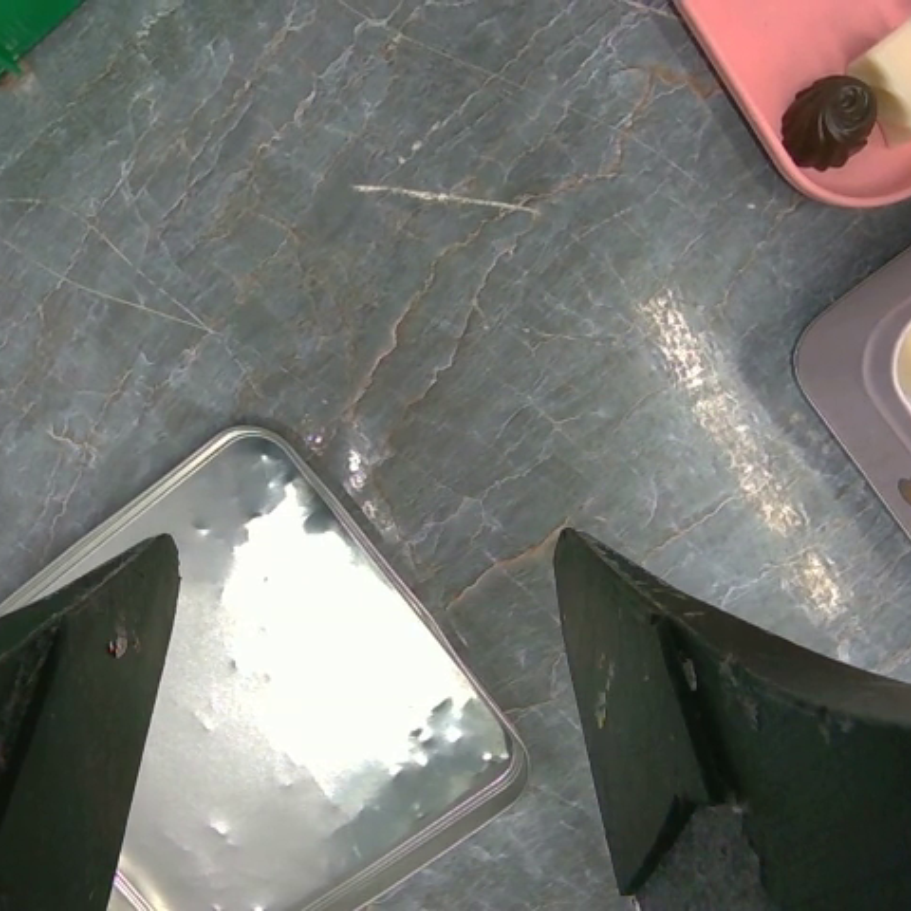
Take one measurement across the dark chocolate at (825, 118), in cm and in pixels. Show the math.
Real size ≈ 2.8 cm
Edge pixels: (799, 92), (858, 151)
Size in the image = sqrt((858 - 799)^2 + (151 - 92)^2) = 83 px
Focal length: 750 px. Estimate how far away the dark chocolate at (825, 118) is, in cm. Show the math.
Distance = focal length * real size / size in the image = 750 * 2.8 / 83 = 25.3 cm
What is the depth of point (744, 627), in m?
0.096
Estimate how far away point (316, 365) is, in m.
0.283
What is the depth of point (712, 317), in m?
0.271
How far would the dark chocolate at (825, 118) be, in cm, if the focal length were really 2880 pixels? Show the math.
Distance = focal length * real size / size in the image = 2880 * 2.8 / 83 = 97.2 cm
